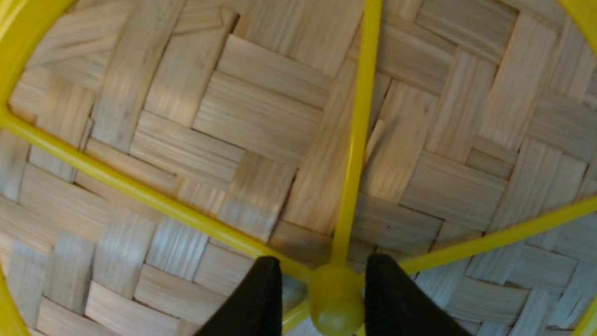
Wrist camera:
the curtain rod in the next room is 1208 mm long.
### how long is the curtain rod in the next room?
1208 mm

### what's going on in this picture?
a gripper's dark fingers are around the rounded center of a yellow object with thin rods, with a tan woven surface behind it.

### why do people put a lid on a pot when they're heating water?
it keeps the heat in so the water boils faster.

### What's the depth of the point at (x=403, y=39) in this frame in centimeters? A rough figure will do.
12 centimetres

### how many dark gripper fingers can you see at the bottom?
there are two dark fingers at the bottom.

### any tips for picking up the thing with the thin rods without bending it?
hold it by the rounded middle where the rods meet and lift gently, without pulling on a single rod.

